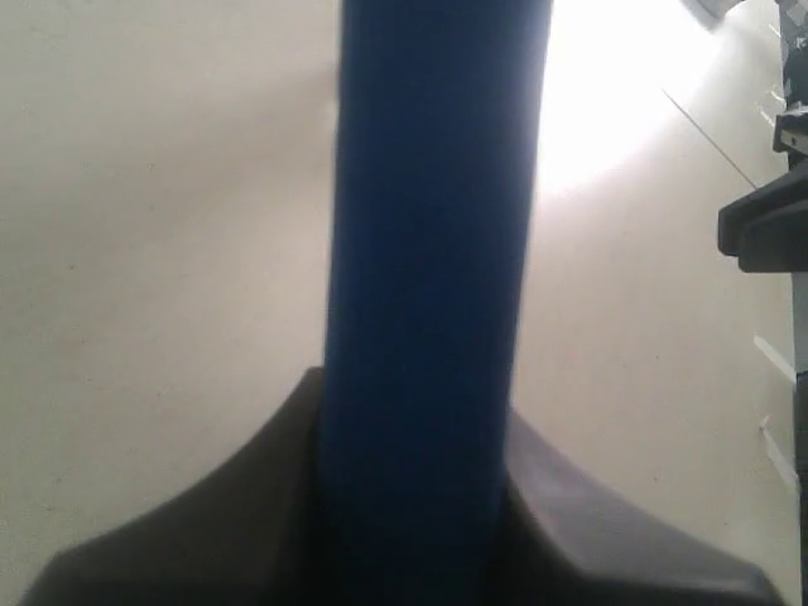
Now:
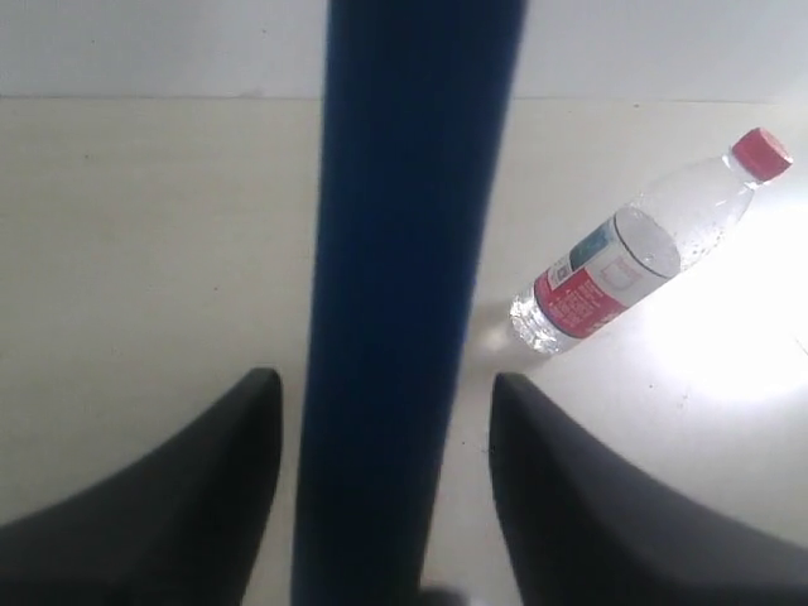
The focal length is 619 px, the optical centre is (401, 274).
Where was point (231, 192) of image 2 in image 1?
out of view
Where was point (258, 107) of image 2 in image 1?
out of view
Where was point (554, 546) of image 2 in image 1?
on the gripper
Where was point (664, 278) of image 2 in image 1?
out of view
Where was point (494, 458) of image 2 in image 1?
on the gripper
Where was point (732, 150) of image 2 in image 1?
out of view
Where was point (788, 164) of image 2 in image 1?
out of view
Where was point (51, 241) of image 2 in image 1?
out of view
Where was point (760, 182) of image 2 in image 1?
out of view
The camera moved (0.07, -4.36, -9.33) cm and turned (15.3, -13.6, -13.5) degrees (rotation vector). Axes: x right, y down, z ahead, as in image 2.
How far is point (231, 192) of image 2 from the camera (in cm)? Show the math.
Match in image 1: out of view, so can't triangulate
Depth ≈ 45.6 cm
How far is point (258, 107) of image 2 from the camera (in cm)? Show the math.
Match in image 1: out of view, so can't triangulate
Depth ≈ 52.7 cm
